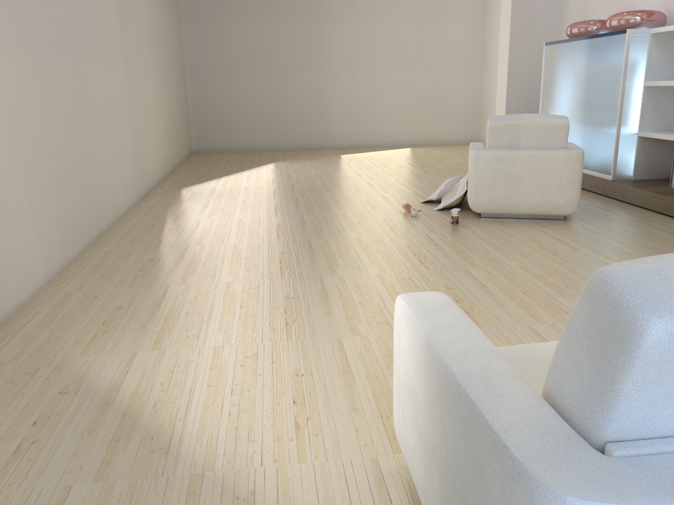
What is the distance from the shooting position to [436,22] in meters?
10.6

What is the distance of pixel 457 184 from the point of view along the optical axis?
545 centimetres

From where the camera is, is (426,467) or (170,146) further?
(170,146)

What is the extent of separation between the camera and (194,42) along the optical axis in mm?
10158

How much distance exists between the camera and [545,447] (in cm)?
87

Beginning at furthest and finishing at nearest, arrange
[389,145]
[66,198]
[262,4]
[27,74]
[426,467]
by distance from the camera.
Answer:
[389,145] → [262,4] → [66,198] → [27,74] → [426,467]

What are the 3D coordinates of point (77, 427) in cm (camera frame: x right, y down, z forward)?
(-88, 60, 199)

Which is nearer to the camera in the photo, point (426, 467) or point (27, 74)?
point (426, 467)

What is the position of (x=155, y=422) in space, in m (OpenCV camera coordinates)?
(-0.62, 0.59, 2.01)

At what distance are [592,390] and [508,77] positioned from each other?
7782 millimetres

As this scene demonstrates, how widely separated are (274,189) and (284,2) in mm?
5104

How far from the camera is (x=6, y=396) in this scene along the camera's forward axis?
86.6 inches

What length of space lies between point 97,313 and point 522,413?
2559 mm

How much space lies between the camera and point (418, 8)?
412 inches

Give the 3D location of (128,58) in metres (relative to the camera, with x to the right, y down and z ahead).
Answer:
(-2.12, -1.97, 5.91)

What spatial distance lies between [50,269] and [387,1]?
8.60 meters

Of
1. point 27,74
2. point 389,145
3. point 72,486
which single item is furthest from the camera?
point 389,145

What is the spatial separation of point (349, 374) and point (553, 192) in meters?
3.08

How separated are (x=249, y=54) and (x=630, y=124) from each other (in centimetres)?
683

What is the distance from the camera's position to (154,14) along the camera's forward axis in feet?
24.6

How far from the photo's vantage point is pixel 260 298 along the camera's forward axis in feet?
10.4

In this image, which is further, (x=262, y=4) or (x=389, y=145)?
(x=389, y=145)

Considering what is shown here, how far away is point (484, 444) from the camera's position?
3.14 feet
